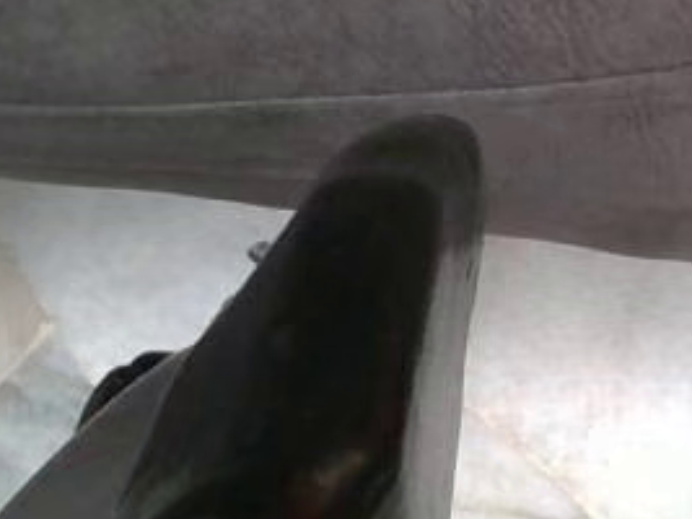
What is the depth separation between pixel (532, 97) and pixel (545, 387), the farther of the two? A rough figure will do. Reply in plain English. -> Pixel (545, 387) is farther by 0.39 m.
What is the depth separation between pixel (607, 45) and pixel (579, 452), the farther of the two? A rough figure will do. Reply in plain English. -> Pixel (579, 452) is farther by 0.41 m.
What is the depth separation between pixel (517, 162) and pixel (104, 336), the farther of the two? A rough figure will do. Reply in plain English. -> Pixel (104, 336) is farther by 0.39 m.
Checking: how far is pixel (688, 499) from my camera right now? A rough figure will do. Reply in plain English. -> Somewhere near 0.64 m.
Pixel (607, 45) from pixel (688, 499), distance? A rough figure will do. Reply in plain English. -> Best guess: 0.48 m.
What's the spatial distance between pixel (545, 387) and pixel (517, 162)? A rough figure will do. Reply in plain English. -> 0.39 m or so.
